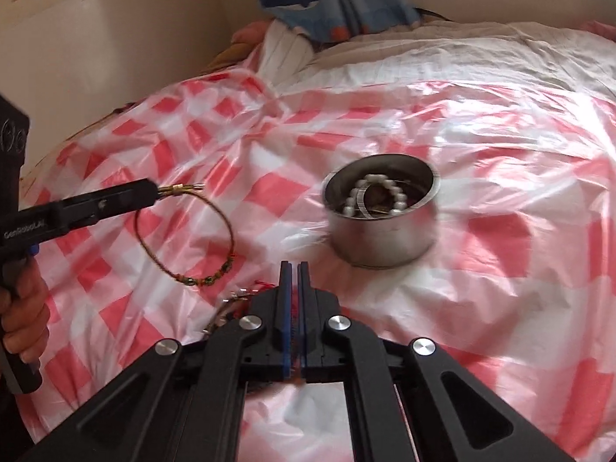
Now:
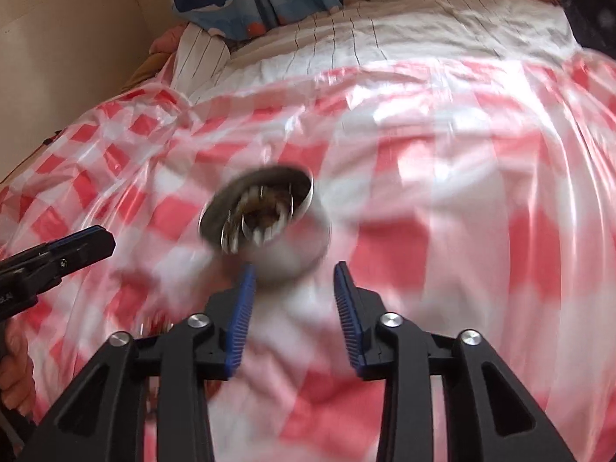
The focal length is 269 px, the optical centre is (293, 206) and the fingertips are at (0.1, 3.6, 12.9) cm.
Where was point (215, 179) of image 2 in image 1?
[321, 163]
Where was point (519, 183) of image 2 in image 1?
[596, 197]
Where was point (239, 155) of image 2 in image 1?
[346, 144]
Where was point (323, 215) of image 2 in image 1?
[435, 208]
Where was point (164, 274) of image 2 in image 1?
[266, 246]
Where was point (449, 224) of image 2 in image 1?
[543, 225]
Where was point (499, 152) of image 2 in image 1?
[577, 171]
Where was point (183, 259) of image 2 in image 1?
[288, 233]
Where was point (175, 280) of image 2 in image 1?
[279, 253]
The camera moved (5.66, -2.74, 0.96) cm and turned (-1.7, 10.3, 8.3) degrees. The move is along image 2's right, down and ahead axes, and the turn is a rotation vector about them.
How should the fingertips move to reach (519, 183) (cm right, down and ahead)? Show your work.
In image 1: (596, 197)
Lens distortion: too large to triangulate
Depth by eye ≈ 14.0 cm
Right of the camera ≈ 16.0 cm
Down from the camera ≈ -1.6 cm
Offset = (right, down, depth) - fingertips = (16.0, -1.6, 14.0) - (0.1, 3.6, 12.9) = (15.9, -5.2, 1.1) cm
Between the fingers? no
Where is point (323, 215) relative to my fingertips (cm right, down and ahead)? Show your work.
In image 1: (435, 208)
Lens distortion: too large to triangulate
Depth by eye ≈ 20.4 cm
Right of the camera = (x - centre x) × depth / focal length = (323 - 293) × 20.4 / 269 = 2.3 cm
Down from the camera = (y - centre y) × depth / focal length = (215 - 206) × 20.4 / 269 = 0.7 cm
Offset = (right, down, depth) - fingertips = (2.3, 0.7, 20.4) - (0.1, 3.6, 12.9) = (2.2, -2.9, 7.5) cm
Between the fingers? no
